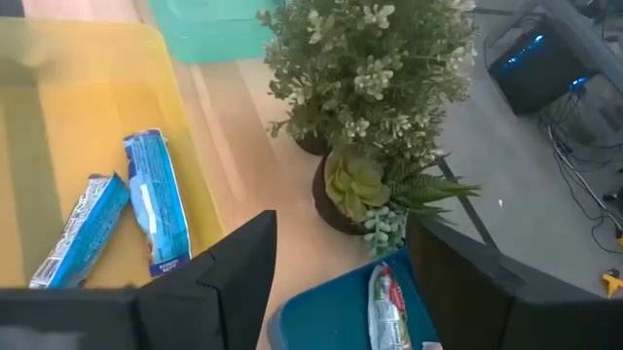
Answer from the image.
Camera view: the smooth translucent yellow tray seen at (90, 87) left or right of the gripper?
left
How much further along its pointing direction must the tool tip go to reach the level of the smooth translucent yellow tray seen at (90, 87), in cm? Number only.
22.3
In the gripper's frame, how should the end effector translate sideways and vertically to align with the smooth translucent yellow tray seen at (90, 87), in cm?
left 23.2 / up 2.7
